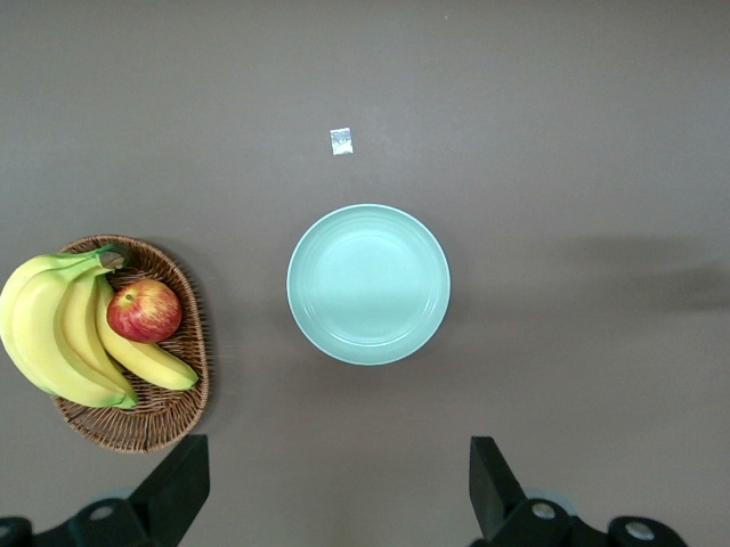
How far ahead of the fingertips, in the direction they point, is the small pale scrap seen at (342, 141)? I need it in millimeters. Approx. 387 mm.
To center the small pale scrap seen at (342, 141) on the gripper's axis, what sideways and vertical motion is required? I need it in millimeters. Left 22 mm, then up 194 mm.
